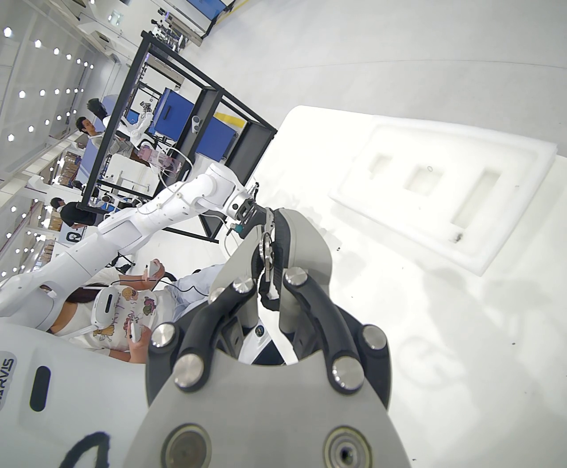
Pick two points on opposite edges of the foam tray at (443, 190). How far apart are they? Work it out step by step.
Actual size ≈ 20.3 cm
Edge pixels: (410, 238), (468, 126)
Size in pixels = sqrt((468 - 410)^2 + (238 - 126)^2) = 126 px
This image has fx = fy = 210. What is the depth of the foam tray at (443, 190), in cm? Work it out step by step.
Depth = focal length * actual size / size in pixels = 210 * 20.3 / 126 = 33.8 cm
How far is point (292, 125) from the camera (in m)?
0.709
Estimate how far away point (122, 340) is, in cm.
78.7
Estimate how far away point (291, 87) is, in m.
1.887
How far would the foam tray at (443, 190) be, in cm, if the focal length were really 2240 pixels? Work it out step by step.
Depth = focal length * actual size / size in pixels = 2240 * 20.3 / 126 = 360.9 cm
